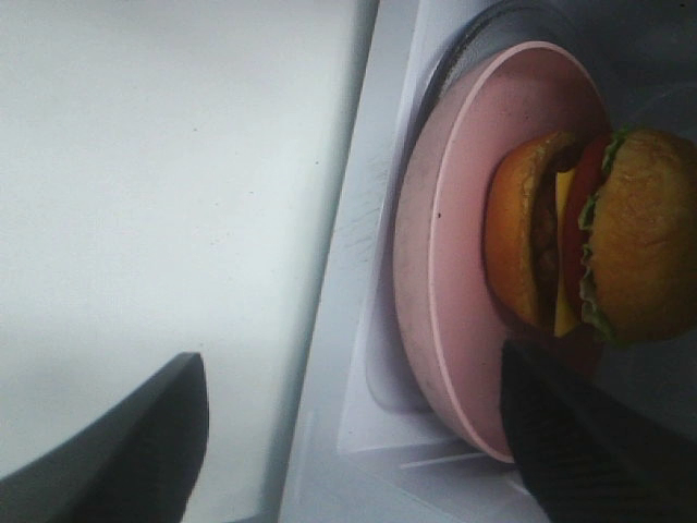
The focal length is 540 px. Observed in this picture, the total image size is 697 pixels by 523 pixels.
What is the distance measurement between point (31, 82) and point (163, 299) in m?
0.09

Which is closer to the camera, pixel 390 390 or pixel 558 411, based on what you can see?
pixel 558 411

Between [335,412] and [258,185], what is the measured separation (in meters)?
0.10

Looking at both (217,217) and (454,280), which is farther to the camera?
(454,280)

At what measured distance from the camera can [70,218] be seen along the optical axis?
19.4cm

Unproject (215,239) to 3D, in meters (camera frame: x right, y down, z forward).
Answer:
(-0.057, -0.001, 0.233)

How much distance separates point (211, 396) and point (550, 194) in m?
0.18

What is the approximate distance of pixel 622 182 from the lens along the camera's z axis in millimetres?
229

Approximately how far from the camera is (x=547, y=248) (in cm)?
25.5

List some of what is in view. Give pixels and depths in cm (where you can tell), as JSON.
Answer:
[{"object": "white tabletop", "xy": [163, 163], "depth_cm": 21.5}, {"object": "round pink plate", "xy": [452, 217], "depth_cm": 26.6}, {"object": "clear glass turntable", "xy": [465, 39]}, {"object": "white microwave floor", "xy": [394, 376], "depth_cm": 24.8}, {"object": "tall burger", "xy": [610, 235], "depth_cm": 22.6}]

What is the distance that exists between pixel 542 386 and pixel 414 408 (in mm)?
168

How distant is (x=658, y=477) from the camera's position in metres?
0.07

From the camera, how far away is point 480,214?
0.28m

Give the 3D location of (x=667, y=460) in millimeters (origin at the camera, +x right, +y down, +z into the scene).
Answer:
(46, 31, 79)

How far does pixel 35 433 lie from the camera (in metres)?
0.19

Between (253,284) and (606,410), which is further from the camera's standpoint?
(253,284)

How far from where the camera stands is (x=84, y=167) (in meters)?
0.20

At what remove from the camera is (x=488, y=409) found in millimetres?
275
